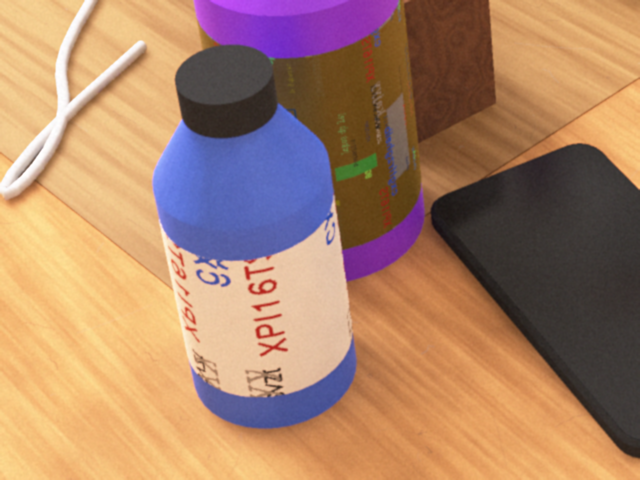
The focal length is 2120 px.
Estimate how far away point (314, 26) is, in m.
0.68
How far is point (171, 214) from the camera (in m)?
0.66
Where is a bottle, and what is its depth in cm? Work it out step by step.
Pixel: (253, 246)
Edges: (166, 253), (337, 219)
Span in pixels = sqrt((337 - 166)^2 + (253 - 219)^2) = 174 px
Real span ≈ 5.5 cm
Distance = focal length * real span / span in pixels = 2120 * 5.5 / 174 = 67.0 cm
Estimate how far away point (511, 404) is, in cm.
70.1
